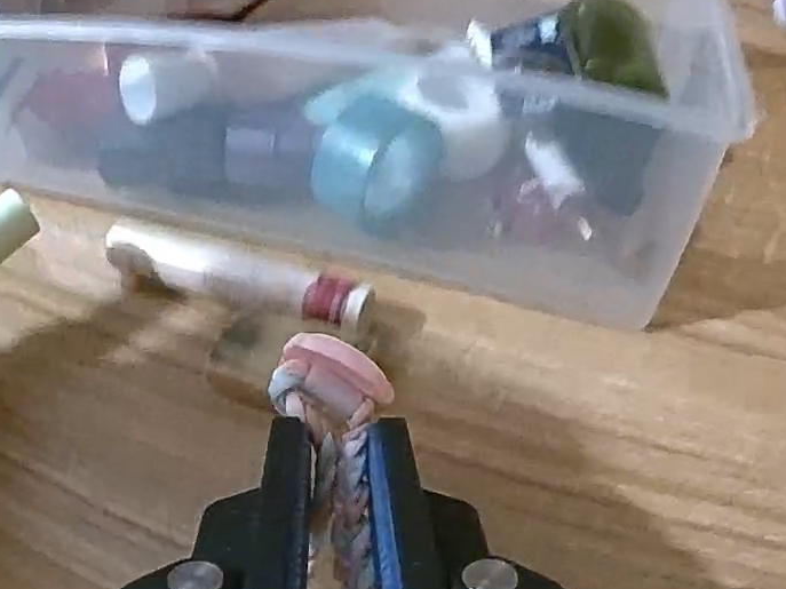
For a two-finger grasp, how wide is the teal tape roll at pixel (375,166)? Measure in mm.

around 31 mm

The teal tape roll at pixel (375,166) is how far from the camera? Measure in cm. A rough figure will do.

around 18 cm

